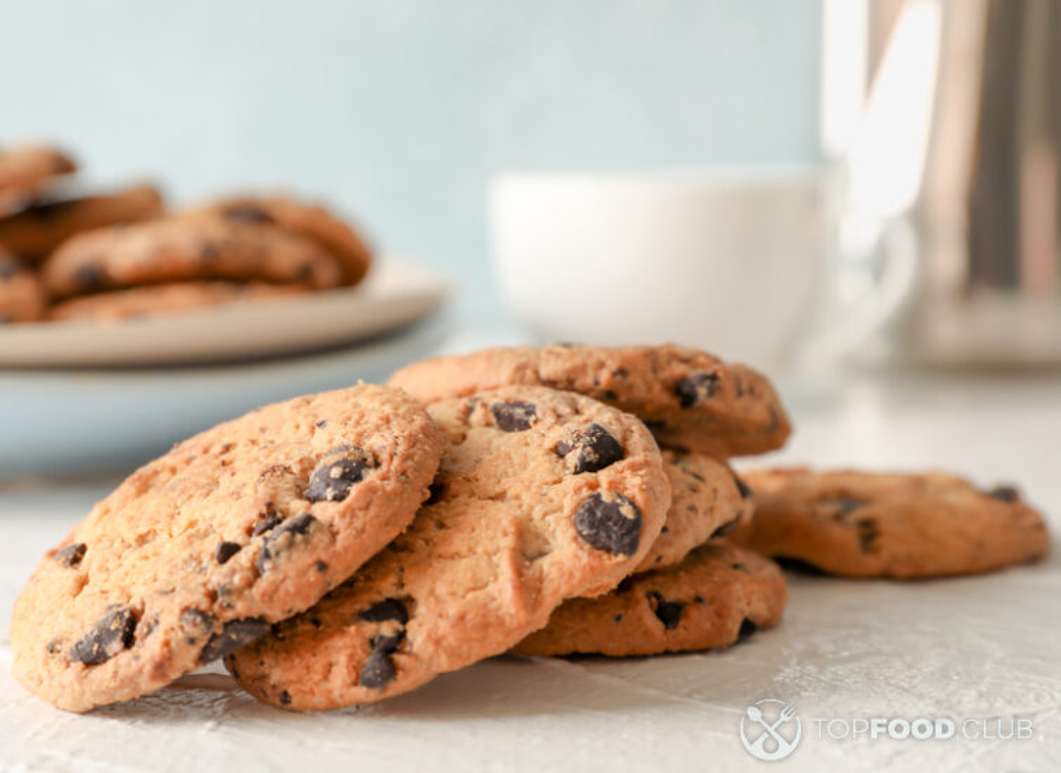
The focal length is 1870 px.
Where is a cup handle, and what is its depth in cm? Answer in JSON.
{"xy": [864, 284], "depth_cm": 52.0}
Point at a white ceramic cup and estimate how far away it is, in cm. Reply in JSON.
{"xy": [664, 256], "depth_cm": 48.0}
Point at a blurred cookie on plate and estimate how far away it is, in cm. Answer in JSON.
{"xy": [166, 298], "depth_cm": 40.2}
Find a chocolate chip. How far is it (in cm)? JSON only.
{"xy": [337, 474], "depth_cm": 26.9}
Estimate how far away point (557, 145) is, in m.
0.669
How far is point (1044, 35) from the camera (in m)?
0.484
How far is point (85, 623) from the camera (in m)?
0.270
